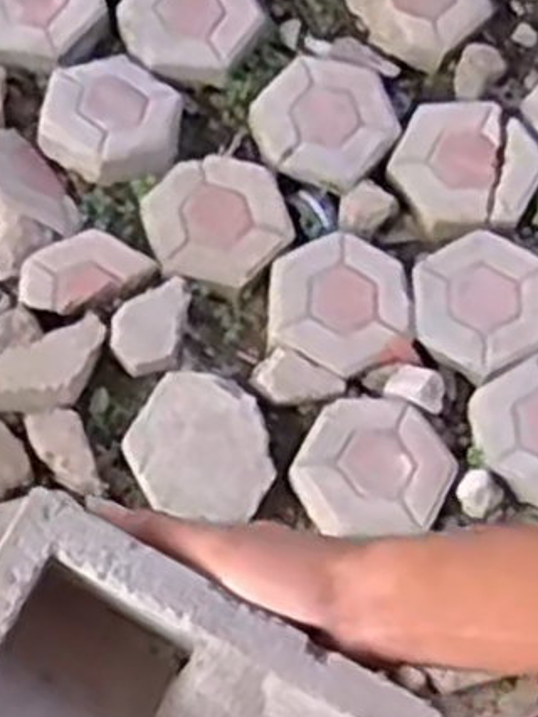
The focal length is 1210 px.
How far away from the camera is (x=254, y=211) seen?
5.795ft

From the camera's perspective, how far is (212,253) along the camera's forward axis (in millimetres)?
1733

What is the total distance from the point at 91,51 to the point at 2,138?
218mm

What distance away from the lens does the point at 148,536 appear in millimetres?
518

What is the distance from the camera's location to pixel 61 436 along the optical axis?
62.83 inches

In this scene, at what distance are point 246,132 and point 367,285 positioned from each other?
0.305 metres

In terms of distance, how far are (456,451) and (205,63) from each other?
2.301ft

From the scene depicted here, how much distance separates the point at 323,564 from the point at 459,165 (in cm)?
142.4

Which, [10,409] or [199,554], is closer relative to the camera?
[199,554]

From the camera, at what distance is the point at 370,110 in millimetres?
1855

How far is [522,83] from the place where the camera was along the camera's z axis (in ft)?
6.457

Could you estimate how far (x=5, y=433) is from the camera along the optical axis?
5.194 ft

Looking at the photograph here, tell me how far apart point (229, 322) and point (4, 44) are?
1.838 feet

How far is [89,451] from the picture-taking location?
159.2cm

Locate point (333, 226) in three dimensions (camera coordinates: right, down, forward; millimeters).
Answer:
(92, -189, 1812)

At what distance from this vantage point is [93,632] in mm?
544

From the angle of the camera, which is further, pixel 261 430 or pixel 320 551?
pixel 261 430

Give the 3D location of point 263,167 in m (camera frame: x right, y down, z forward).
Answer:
(-0.011, -0.274, 1.810)

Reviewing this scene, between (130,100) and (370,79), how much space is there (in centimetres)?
36.0

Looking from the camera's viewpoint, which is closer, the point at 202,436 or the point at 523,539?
the point at 523,539

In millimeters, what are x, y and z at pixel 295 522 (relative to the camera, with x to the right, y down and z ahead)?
(36, 223, 1638)
